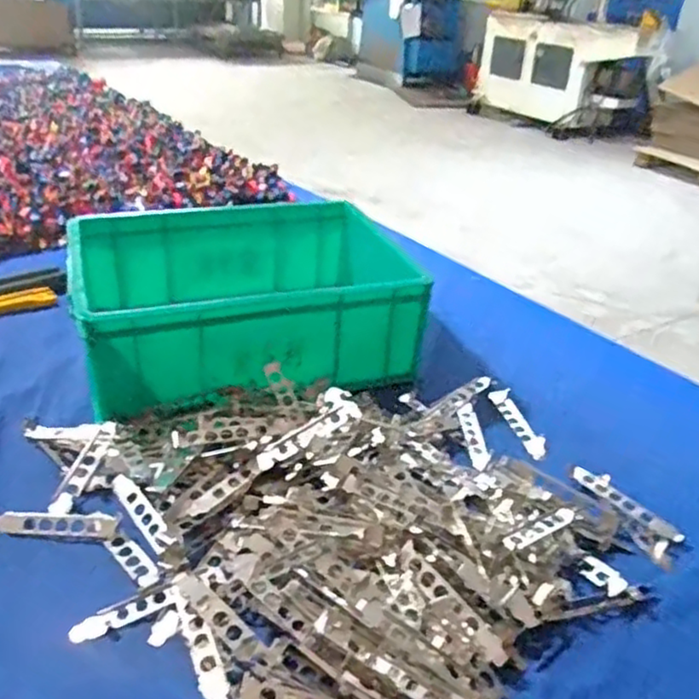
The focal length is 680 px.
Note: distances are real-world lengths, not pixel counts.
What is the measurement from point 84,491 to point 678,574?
1.868 ft

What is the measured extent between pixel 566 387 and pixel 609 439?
11.4 cm

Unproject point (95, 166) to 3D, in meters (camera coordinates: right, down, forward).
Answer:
(-0.601, -0.432, 1.605)

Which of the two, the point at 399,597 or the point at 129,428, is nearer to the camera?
the point at 399,597

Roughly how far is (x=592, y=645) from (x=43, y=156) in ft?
5.335

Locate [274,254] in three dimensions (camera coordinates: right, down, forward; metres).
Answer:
(-0.115, -0.147, 1.048)

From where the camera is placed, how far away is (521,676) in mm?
516

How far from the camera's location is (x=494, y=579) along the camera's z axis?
0.570 m

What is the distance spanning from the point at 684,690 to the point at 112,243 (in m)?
0.834

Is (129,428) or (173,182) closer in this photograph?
(129,428)

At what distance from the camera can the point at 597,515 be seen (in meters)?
0.670

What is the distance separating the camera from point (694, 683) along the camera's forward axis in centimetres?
53.0

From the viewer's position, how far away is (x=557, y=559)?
1.964 ft

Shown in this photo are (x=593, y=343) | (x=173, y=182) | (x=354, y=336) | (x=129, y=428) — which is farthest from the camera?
(x=173, y=182)

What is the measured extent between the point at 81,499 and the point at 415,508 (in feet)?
1.079

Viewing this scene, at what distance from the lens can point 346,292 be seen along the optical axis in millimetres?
780

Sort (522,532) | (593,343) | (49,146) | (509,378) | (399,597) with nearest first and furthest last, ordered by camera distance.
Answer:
(399,597)
(522,532)
(509,378)
(593,343)
(49,146)

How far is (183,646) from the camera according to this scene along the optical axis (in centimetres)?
52.2

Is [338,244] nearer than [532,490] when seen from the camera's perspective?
No

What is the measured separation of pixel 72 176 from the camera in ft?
5.011

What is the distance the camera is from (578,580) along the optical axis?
0.591 m

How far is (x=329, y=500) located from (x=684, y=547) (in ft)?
1.114

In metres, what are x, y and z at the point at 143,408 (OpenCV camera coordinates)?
(-0.234, 0.067, 0.772)
